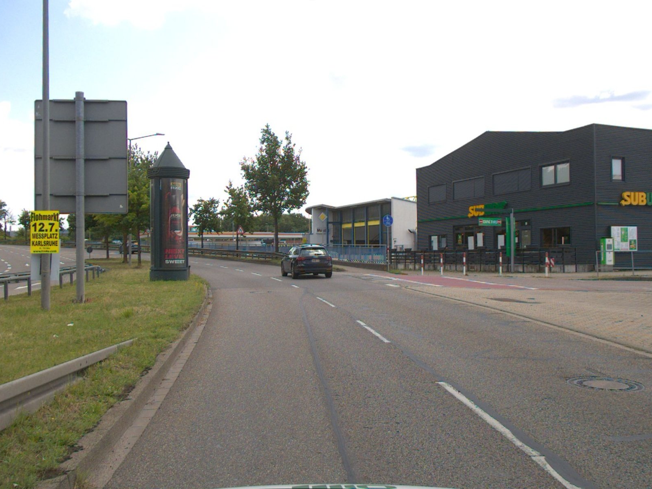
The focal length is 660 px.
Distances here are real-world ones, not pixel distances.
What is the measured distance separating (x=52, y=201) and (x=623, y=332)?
14.4 meters

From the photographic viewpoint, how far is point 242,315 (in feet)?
49.7

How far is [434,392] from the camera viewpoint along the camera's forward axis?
704 centimetres

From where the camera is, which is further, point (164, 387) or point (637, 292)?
point (637, 292)

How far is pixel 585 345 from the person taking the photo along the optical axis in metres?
9.90

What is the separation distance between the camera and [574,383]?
293 inches

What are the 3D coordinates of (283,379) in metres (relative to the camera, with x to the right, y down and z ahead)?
(-0.51, 1.52, 7.74)

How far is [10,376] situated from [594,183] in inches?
1293

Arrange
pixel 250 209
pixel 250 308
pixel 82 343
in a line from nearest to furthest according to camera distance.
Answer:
pixel 82 343, pixel 250 308, pixel 250 209

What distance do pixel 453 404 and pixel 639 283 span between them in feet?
71.2

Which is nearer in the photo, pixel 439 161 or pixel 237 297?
pixel 237 297

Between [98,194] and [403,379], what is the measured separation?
12976 millimetres

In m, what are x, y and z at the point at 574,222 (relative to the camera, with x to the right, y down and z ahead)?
(13.32, -1.14, 35.59)

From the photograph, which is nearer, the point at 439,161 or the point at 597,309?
the point at 597,309

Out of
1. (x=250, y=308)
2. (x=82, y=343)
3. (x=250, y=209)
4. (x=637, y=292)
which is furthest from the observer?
(x=250, y=209)

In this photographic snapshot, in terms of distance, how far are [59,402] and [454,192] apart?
1691 inches

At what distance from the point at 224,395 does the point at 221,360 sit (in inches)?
85.9

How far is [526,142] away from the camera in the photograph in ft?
129

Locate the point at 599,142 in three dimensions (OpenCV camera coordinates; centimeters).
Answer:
(1430, -509, 3482)

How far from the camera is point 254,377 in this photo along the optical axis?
25.9ft

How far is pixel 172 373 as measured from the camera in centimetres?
812

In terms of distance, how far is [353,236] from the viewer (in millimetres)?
71343

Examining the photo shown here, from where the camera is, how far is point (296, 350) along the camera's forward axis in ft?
32.8
